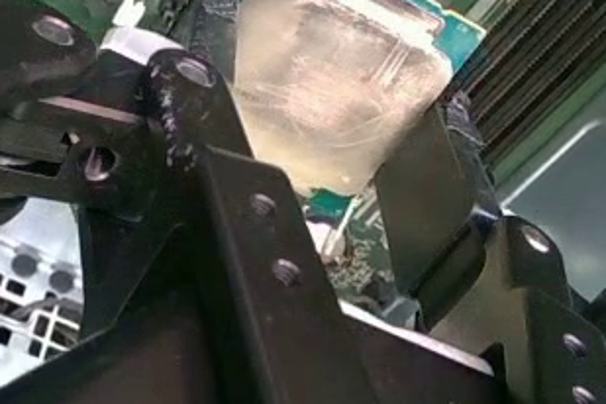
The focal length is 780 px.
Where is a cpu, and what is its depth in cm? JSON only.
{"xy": [338, 63], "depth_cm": 14.4}
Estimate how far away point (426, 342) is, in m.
0.092
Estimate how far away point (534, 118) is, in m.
0.265
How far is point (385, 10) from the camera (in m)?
0.140
